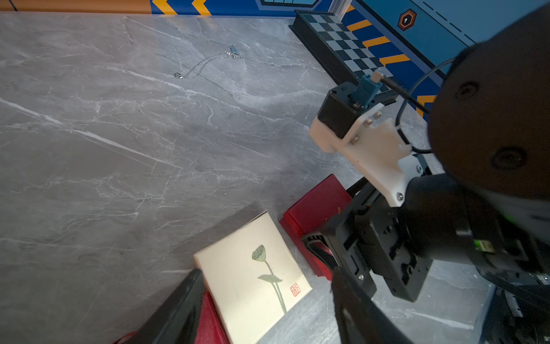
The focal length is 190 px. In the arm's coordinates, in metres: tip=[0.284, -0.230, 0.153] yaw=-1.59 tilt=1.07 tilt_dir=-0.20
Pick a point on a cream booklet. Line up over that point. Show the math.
Cream booklet: at (255, 280)
Spot straight below the gripper: (234, 288)
Error right in the picture ≈ 0.020 m
Error up in the picture ≈ 0.006 m
Picture right, in the arm's axes = (cos(yaw), sin(yaw)) = (cos(-1.59), sin(-1.59)) = (-0.019, -1.000)
Picture up, in the arm's axes = (-sin(yaw), cos(yaw)) = (1.000, -0.019)
Move = error right × picture right + error up × picture up = 0.020 × (-0.019, -1.000) + 0.006 × (1.000, -0.019) = (0.006, -0.020) m
New position = tip + move = (0.284, -0.230) + (0.006, -0.020) = (0.290, -0.250) m
Distance to move = √(0.006² + (-0.020)²) = 0.021 m
Lined up before the move (within 0.02 m)? 0.021 ≥ 0.02, so no
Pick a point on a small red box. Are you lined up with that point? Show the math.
Small red box: at (314, 205)
Spot straight below the gripper: (234, 288)
Error right in the picture ≈ 0.089 m
Error up in the picture ≈ 0.083 m
Picture right, in the arm's axes = (cos(yaw), sin(yaw)) = (cos(-1.59), sin(-1.59)) = (-0.019, -1.000)
Picture up, in the arm's axes = (-sin(yaw), cos(yaw)) = (1.000, -0.019)
Move = error right × picture right + error up × picture up = 0.089 × (-0.019, -1.000) + 0.083 × (1.000, -0.019) = (0.081, -0.091) m
New position = tip + move = (0.284, -0.230) + (0.081, -0.091) = (0.365, -0.321) m
Distance to move = √(0.081² + (-0.091)²) = 0.122 m
Lined up (within 0.02 m)? 0.122 ≥ 0.02, so no
